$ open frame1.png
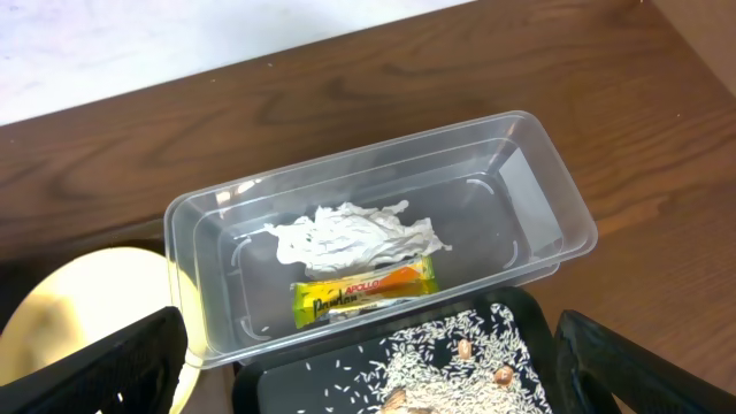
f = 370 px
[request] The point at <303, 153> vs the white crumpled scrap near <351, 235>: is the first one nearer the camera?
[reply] no
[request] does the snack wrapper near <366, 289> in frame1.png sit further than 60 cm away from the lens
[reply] no
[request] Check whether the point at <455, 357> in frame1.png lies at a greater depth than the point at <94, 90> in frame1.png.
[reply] no
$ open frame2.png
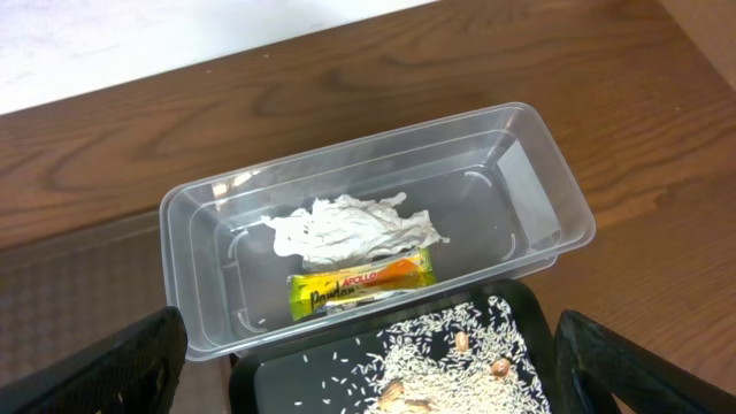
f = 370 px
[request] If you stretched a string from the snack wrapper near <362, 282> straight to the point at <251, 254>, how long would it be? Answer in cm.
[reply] about 11.7 cm
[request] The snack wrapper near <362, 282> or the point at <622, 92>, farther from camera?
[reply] the point at <622, 92>
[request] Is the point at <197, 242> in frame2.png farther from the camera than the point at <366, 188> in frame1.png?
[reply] no
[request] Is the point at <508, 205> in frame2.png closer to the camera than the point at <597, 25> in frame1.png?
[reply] yes
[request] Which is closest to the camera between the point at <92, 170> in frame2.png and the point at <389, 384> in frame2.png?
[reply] the point at <389, 384> in frame2.png
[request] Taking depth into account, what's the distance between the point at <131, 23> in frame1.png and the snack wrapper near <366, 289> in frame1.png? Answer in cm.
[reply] about 36.4 cm
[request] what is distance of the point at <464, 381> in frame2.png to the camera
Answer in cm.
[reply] about 33.8 cm
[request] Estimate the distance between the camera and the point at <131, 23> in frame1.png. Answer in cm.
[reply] about 38.5 cm
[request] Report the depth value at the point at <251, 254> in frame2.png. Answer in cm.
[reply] about 37.2 cm
